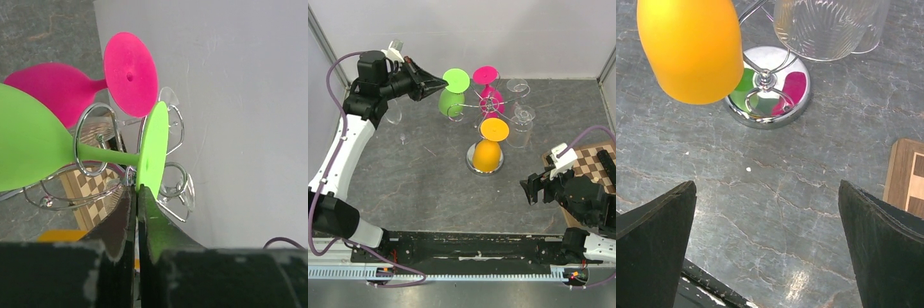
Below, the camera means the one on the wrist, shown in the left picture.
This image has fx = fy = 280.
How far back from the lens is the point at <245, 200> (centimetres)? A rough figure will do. 83
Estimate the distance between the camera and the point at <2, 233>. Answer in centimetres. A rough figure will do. 48
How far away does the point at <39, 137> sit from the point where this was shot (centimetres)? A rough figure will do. 16
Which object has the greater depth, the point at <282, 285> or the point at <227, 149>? point at <227, 149>
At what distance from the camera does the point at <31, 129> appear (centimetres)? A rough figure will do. 15
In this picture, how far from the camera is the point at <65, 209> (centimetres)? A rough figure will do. 62
